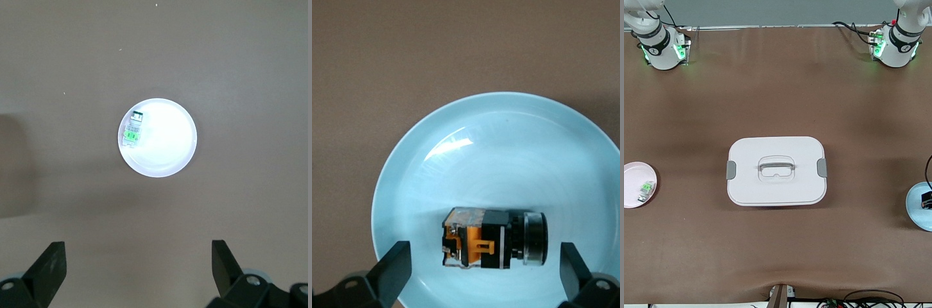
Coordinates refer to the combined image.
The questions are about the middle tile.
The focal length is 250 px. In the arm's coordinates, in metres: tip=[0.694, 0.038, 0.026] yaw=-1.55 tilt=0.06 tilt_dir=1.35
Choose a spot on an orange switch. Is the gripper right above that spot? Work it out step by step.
Orange switch: at (493, 237)
Going straight down, the gripper lands at: (485, 256)
Gap right in the image ≈ 0.005 m
Gap up in the image ≈ 0.015 m
Image right, in the arm's axes = (cos(yaw), sin(yaw)) = (cos(-1.55), sin(-1.55)) = (0.021, -1.000)
Image up, in the arm's axes = (-sin(yaw), cos(yaw)) = (1.000, 0.021)
Move = gap right × image right + gap up × image up = 0.005 × (0.021, -1.000) + 0.015 × (1.000, 0.021) = (0.015, -0.005) m
Goal = tip + move = (0.694, 0.038) + (0.015, -0.005) = (0.709, 0.033) m
Length of the move = √(0.015² + (-0.005)²) = 0.016 m
Lined up (within 0.02 m)? 0.016 < 0.02, so yes
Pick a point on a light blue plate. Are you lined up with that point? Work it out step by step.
Light blue plate: at (506, 124)
Going straight down, the gripper lands at: (485, 256)
Gap right in the image ≈ 0.014 m
Gap up in the image ≈ 0.085 m
Image right, in the arm's axes = (cos(yaw), sin(yaw)) = (cos(-1.55), sin(-1.55)) = (0.021, -1.000)
Image up, in the arm's axes = (-sin(yaw), cos(yaw)) = (1.000, 0.021)
Move = gap right × image right + gap up × image up = 0.014 × (0.021, -1.000) + 0.085 × (1.000, 0.021) = (0.085, -0.012) m
Goal = tip + move = (0.694, 0.038) + (0.085, -0.012) = (0.779, 0.026) m
Length of the move = √(0.085² + (-0.012)²) = 0.086 m
Lined up (within 0.02 m)? 0.086 ≥ 0.02, so no
